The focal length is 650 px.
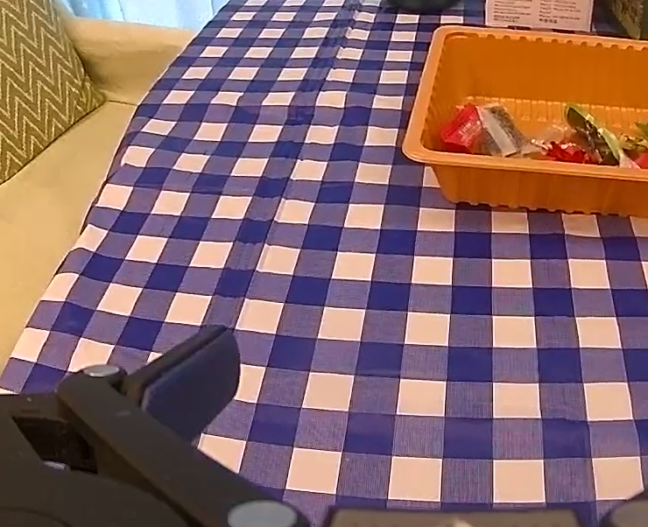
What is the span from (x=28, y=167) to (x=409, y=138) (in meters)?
1.007

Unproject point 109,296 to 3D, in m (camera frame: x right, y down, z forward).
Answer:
(-0.162, 0.028, 0.474)

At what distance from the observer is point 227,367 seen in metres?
0.135

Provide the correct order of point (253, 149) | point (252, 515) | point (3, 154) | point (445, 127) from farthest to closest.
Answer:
point (3, 154) → point (253, 149) → point (445, 127) → point (252, 515)

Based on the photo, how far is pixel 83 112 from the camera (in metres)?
1.325

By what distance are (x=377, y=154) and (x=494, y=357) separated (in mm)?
236

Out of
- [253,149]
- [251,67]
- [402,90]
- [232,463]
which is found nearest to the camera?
[232,463]

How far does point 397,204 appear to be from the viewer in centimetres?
51.9

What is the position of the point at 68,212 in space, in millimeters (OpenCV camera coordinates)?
(-462, -78, 1109)

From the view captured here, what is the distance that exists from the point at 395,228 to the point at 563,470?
23.1cm

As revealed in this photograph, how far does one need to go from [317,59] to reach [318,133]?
149 mm

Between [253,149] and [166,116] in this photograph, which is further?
[166,116]

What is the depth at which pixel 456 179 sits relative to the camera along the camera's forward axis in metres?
0.486

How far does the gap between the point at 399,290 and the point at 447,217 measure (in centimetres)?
8.5

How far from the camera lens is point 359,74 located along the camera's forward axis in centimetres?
67.0

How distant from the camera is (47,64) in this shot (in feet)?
4.091

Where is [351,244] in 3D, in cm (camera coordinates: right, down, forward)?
(2.1, -1.4, 49.4)

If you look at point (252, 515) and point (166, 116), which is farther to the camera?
point (166, 116)

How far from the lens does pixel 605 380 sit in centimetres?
37.6

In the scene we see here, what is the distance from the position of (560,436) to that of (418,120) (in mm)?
262

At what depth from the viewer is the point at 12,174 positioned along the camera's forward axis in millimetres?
1210

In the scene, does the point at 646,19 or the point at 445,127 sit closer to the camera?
the point at 445,127

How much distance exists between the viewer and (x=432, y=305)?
441mm
